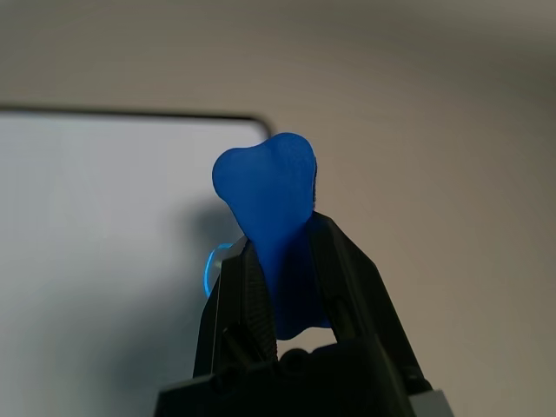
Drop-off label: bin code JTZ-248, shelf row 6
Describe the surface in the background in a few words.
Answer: A plain beige surface beside a white, dark-edged panel
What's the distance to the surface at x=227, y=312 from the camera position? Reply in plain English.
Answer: Somewhere near 98 mm.
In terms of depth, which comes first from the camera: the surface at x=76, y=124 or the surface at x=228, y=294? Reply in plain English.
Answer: Looks like the surface at x=228, y=294.
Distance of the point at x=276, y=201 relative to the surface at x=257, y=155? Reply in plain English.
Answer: About 20 mm, straight-line.
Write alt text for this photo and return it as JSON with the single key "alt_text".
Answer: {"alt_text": "A blue object with a lobed end held between the black jaws of a gripper, with a pale panel and a beige surface behind it."}
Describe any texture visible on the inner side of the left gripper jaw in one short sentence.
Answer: The inner side of the left jaw has a fine ridged texture.
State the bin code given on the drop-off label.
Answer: The bin code is JTZ-248.
